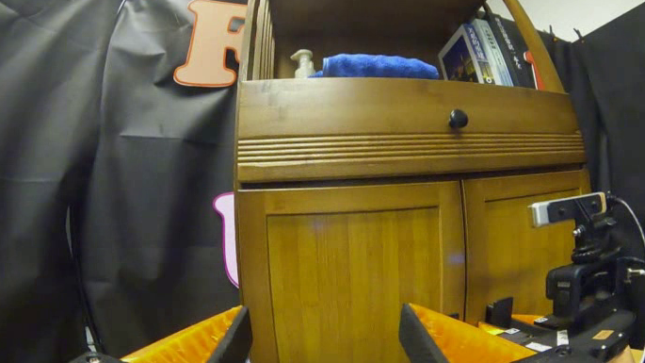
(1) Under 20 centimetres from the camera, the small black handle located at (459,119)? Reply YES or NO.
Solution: NO
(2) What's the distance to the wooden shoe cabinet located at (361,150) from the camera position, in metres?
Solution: I'd estimate 0.338 metres.
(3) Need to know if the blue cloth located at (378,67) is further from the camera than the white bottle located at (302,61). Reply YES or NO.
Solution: NO
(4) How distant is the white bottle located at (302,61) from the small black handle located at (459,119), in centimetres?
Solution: Straight line: 36.7 centimetres.
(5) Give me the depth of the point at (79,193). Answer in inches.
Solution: It's about 17.7 inches away.
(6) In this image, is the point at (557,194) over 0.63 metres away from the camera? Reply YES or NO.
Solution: NO
